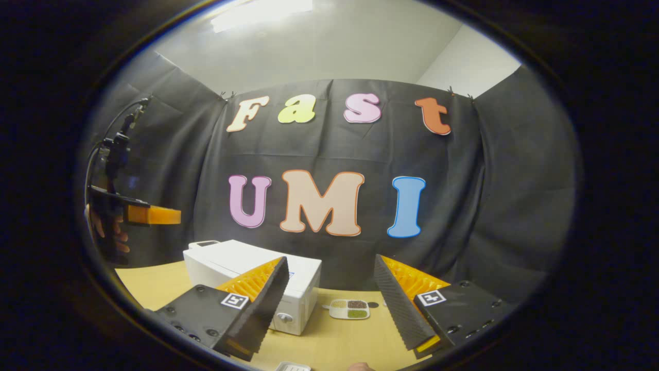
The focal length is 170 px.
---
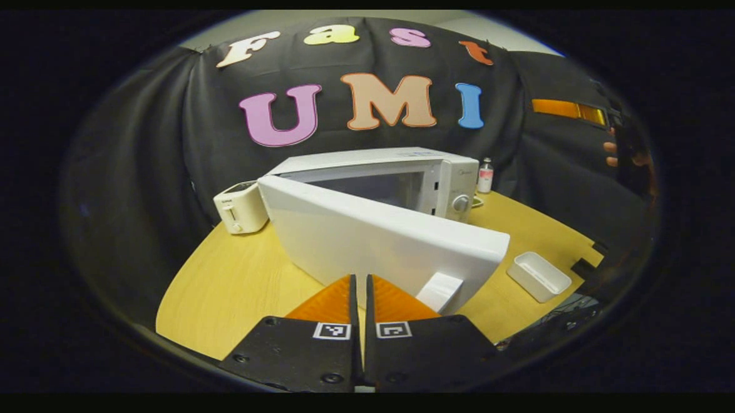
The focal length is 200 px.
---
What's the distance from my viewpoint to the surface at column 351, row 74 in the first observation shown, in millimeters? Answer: 1677 millimetres
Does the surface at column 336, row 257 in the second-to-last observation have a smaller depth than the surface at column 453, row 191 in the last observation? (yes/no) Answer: no
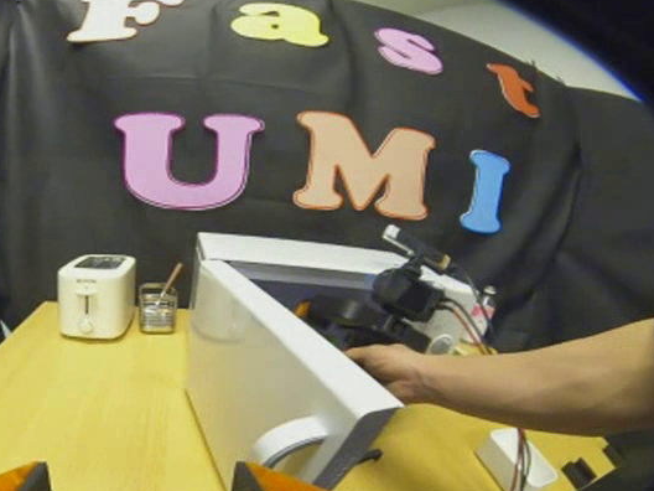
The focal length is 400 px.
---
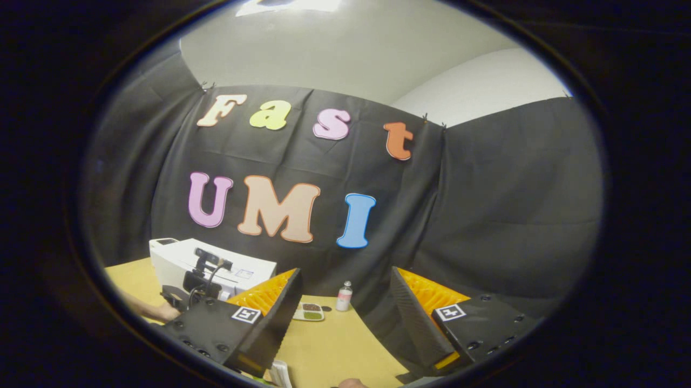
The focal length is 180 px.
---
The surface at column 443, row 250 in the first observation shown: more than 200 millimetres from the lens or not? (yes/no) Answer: yes
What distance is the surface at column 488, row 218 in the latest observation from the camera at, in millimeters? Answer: 548 millimetres
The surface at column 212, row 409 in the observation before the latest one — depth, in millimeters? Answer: 385 millimetres
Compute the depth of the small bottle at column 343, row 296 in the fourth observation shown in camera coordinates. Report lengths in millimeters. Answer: 647 millimetres
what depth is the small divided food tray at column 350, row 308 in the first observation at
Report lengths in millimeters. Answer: 493 millimetres
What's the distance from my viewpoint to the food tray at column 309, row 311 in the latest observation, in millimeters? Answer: 584 millimetres
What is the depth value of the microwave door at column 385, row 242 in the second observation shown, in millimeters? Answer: 162 millimetres
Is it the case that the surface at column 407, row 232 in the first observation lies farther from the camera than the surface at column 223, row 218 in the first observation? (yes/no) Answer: no
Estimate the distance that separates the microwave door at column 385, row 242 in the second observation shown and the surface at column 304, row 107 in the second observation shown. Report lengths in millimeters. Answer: 632 millimetres
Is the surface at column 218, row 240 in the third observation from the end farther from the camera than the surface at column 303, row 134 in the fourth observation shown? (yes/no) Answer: no
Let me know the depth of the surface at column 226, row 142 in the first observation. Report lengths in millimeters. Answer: 847 millimetres
